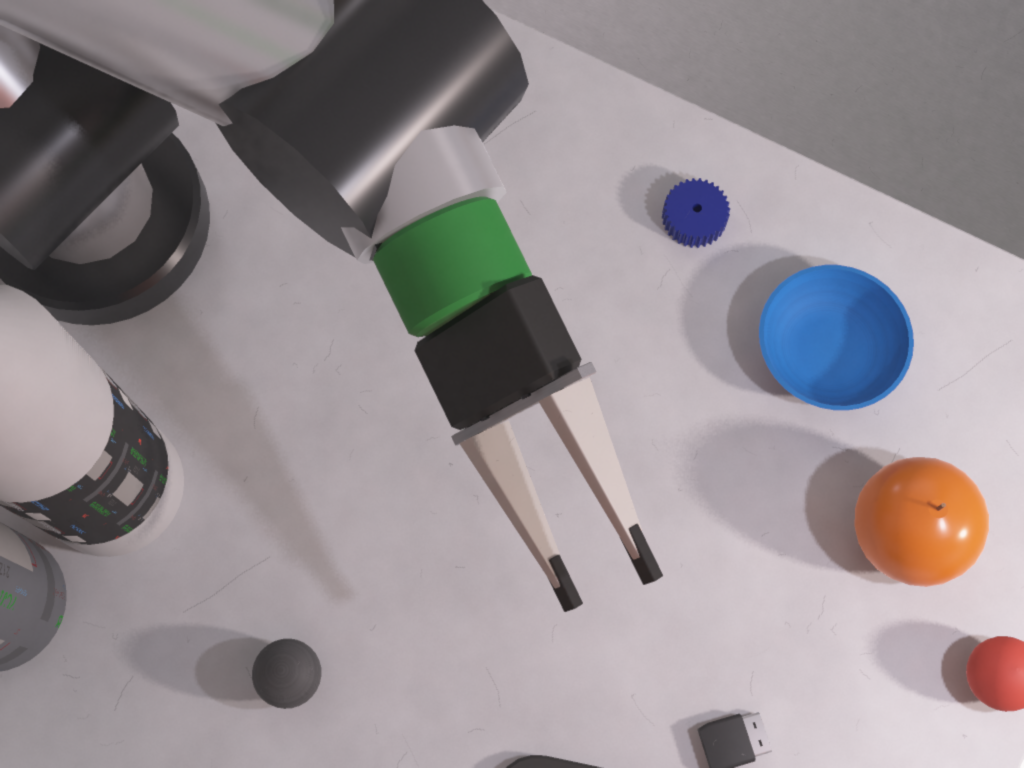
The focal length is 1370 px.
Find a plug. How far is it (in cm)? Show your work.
Pixel: (734, 740)
Edge pixels: (704, 750), (765, 731)
Span in the image = sqrt((765 - 704)**2 + (750 - 731)**2) = 64 px
Real span ~ 3.8 cm
Depth = focal length * real span / span in the image = 1370 * 3.8 / 64 = 81.3 cm
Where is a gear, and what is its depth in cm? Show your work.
Pixel: (695, 213)
Edge pixels: (696, 180), (696, 246)
Span in the image = 246 - 180 = 66 px
Real span ~ 4.3 cm
Depth = focal length * real span / span in the image = 1370 * 4.3 / 66 = 89.3 cm
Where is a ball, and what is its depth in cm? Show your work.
Pixel: (286, 673)
Edge pixels: (265, 701), (307, 645)
Span in the image = sqrt((307 - 265)**2 + (701 - 645)**2) = 70 px
Real span ~ 3.9 cm
Depth = focal length * real span / span in the image = 1370 * 3.9 / 70 = 76.3 cm
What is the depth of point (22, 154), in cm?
71.8
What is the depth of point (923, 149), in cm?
171.1
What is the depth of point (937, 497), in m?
0.77
